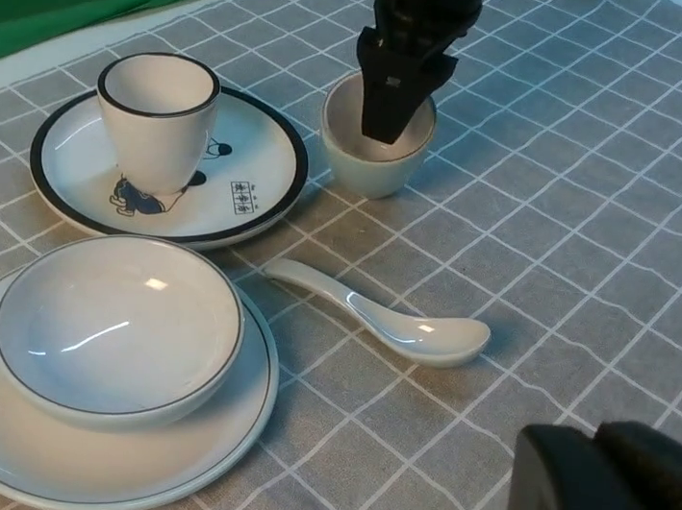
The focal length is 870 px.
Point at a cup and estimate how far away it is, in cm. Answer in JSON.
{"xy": [159, 88], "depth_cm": 56.9}
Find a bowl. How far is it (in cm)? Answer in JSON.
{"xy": [120, 309], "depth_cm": 48.4}
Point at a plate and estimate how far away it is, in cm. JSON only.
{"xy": [248, 180], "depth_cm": 60.9}
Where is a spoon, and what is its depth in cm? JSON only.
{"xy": [437, 343], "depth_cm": 50.1}
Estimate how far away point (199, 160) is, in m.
0.579
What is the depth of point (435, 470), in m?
0.449
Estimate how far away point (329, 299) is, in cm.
52.2
